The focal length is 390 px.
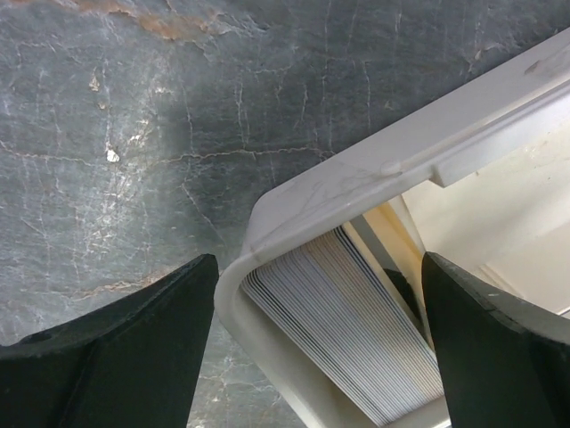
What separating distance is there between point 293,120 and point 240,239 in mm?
54

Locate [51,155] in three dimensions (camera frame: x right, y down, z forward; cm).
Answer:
(-8.4, -2.1, 14.7)

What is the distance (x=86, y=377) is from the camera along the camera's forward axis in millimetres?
69

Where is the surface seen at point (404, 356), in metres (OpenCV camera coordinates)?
(0.041, 0.049, 0.128)

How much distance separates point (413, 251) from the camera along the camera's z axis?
156 millimetres

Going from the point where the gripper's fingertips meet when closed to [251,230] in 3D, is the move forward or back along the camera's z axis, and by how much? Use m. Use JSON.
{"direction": "back", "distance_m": 0.026}

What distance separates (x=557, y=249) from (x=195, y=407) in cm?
19.0

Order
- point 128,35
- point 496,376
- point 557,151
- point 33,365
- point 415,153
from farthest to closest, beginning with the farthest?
point 557,151
point 128,35
point 415,153
point 496,376
point 33,365

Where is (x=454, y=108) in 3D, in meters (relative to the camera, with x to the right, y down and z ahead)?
(0.056, -0.035, 0.123)

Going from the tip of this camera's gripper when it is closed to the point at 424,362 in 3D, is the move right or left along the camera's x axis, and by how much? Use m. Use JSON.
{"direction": "right", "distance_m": 0.035}

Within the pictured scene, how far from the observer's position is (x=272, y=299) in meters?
0.115

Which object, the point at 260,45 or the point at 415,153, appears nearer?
the point at 415,153

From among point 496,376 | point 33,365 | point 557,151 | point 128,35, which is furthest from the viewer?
point 557,151

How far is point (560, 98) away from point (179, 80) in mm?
119

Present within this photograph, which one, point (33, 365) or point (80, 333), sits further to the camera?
point (80, 333)

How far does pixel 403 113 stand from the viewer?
0.497 ft

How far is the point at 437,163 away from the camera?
9.5 centimetres

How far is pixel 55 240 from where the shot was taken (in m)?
0.159

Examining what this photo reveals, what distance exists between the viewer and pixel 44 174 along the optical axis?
0.149 meters

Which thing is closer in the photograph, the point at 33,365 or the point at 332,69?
the point at 33,365

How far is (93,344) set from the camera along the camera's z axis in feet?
0.237

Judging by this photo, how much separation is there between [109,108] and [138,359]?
0.307 ft

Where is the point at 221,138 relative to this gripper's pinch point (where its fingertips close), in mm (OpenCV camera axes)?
(-37, -48, 1)

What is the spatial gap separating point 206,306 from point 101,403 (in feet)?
0.199

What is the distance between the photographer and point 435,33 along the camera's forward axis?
0.463 ft

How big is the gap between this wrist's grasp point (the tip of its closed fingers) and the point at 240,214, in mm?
39

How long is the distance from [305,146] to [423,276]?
67 mm
